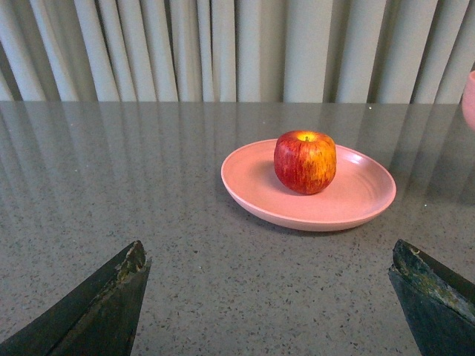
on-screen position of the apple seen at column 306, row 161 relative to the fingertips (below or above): above
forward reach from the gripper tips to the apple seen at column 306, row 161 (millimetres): 197
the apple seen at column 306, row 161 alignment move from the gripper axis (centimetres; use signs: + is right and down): [+6.2, +6.4]
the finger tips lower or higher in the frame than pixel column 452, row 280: higher
